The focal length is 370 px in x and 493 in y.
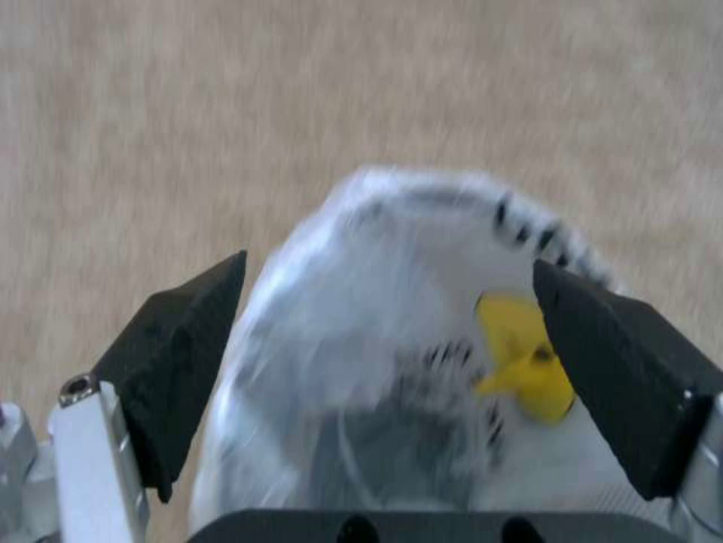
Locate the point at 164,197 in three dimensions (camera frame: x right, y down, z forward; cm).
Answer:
(-27.3, -8.1, 50.8)

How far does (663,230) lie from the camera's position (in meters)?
0.550

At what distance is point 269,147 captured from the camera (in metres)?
0.559

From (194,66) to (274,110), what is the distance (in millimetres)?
144

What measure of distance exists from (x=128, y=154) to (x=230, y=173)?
0.141 metres

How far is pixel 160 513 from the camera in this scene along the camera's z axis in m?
0.384

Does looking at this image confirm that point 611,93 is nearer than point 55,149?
No

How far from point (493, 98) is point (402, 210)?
439 mm

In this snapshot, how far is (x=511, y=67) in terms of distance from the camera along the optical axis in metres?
0.641

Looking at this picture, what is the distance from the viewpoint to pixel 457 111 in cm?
60.3

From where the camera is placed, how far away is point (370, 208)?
0.263 m

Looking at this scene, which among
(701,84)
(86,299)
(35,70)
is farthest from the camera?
(701,84)

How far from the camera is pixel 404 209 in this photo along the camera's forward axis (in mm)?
270

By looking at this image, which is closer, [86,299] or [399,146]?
[86,299]

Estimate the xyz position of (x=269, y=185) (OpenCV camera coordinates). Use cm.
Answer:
(-13.3, -9.8, 53.8)

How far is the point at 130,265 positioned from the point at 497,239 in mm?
441

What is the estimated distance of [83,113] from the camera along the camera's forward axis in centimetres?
53.2

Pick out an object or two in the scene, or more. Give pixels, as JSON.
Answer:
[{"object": "crinkly bag", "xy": [392, 332]}]
